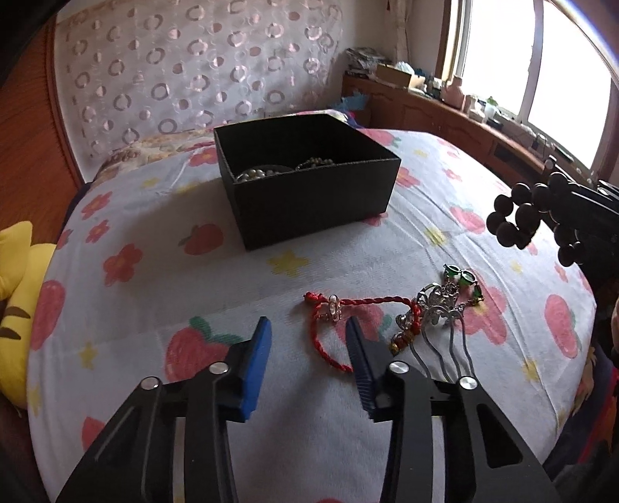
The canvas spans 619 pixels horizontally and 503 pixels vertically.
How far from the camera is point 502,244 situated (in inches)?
3.87

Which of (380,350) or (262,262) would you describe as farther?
(262,262)

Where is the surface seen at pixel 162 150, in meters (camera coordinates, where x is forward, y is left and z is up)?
(0.876, 0.694, 0.534)

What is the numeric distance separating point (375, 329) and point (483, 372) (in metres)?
0.085

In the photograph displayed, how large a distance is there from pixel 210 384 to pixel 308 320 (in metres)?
0.080

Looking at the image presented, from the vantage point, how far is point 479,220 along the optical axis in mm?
218

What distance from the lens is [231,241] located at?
0.175m

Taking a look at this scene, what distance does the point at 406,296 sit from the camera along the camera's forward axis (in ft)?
0.495

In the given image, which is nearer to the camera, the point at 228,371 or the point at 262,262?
the point at 228,371

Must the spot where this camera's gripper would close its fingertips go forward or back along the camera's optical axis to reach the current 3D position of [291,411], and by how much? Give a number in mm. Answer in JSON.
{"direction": "back", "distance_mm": 28}

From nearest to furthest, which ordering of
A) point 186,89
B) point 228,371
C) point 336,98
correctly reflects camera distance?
point 228,371 < point 186,89 < point 336,98

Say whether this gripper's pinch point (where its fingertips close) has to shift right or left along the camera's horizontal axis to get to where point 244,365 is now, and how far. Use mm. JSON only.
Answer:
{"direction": "left", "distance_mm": 23}

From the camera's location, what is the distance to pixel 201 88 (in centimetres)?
133.8

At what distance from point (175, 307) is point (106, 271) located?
8.9 centimetres

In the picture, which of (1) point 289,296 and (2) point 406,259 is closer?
(1) point 289,296

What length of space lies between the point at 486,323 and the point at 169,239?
0.259 m

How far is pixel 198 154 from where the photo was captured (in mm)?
275

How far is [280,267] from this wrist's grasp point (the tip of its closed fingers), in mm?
48

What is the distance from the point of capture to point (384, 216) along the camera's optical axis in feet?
0.670

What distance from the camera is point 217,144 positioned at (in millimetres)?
174

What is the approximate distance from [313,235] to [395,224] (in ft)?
0.246

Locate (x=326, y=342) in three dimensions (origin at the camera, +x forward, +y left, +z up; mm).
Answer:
(129, -10, -45)

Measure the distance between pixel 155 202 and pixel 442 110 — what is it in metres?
1.568

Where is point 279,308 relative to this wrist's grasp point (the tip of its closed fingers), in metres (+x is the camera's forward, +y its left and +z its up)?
(0.011, 0.018, 0.007)

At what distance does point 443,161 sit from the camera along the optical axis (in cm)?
31.4

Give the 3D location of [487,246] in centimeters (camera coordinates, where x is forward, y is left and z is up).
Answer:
(19.1, -18.0, 1.7)

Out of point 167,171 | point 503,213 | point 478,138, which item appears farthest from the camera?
point 478,138
